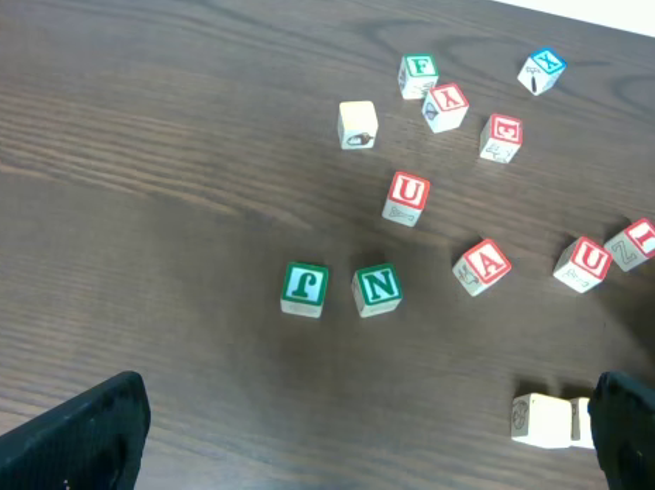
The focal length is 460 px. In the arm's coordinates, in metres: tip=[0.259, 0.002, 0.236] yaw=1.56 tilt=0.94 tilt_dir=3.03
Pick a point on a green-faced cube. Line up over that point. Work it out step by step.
Green-faced cube: pixel (303, 292)
Where the gripper would land: (309, 449)
Error right in the image ≈ -0.012 m
Error up in the image ≈ 0.101 m
Image right, in the arm's axes = (cos(yaw), sin(yaw)) = (cos(1.56), sin(1.56)) = (0.011, 1.000)
Image up, in the arm's axes = (-sin(yaw), cos(yaw)) = (-1.000, 0.011)
Move = error right · image right + error up · image up = -0.012 · (0.011, 1.000) + 0.101 · (-1.000, 0.011) = (-0.101, -0.011) m
Goal = tip + move = (0.259, 0.002) + (-0.101, -0.011) = (0.158, -0.009) m
Distance to move = √((-0.101)² + (-0.011)²) = 0.102 m
Lined up before moving (within 0.02 m)? 0.102 ≥ 0.02, so no
